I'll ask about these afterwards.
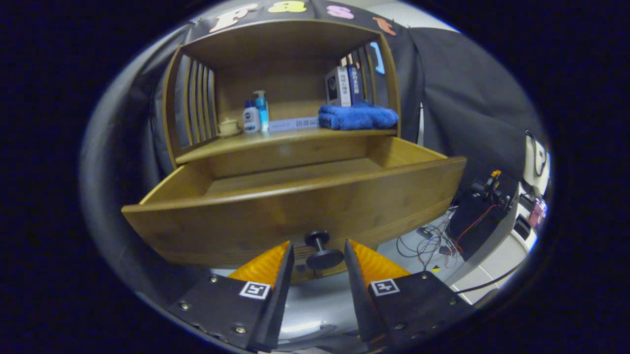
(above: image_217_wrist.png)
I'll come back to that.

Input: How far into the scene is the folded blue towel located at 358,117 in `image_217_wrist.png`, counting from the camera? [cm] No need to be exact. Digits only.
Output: 31
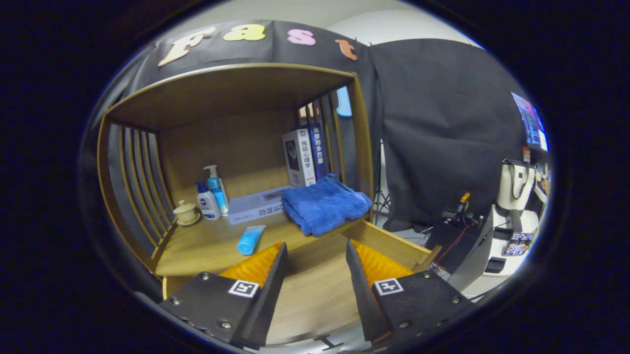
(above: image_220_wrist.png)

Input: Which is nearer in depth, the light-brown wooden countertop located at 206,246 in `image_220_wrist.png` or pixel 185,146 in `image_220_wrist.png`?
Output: light-brown wooden countertop located at 206,246 in `image_220_wrist.png`
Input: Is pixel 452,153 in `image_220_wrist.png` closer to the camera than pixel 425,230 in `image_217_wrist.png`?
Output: yes
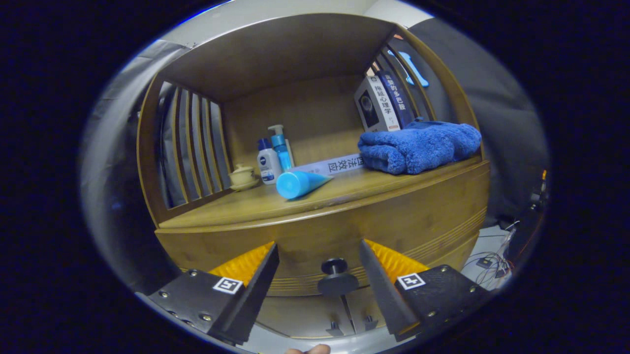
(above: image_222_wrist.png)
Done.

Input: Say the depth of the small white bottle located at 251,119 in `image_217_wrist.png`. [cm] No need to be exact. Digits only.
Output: 47
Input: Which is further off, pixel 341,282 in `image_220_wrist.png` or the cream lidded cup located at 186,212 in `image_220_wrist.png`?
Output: cream lidded cup located at 186,212 in `image_220_wrist.png`
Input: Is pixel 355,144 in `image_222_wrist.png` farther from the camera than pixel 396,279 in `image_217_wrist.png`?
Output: yes
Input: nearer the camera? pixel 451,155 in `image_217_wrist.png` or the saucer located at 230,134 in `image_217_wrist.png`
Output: saucer located at 230,134 in `image_217_wrist.png`
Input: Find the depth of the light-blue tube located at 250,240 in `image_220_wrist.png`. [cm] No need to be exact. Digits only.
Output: 26
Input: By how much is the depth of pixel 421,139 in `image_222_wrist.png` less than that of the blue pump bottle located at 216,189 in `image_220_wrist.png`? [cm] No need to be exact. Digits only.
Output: 26
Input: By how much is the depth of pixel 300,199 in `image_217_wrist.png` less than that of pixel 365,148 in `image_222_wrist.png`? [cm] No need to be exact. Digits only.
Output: 14
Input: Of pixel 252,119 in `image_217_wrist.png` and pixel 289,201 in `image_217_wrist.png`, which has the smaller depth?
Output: pixel 289,201 in `image_217_wrist.png`
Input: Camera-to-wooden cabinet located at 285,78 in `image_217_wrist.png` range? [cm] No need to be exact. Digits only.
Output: 51
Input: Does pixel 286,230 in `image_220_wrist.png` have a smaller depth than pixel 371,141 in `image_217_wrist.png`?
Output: yes
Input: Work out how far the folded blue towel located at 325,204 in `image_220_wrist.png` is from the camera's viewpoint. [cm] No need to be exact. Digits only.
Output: 33
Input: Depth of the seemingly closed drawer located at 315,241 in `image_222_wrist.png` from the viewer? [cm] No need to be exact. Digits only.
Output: 14
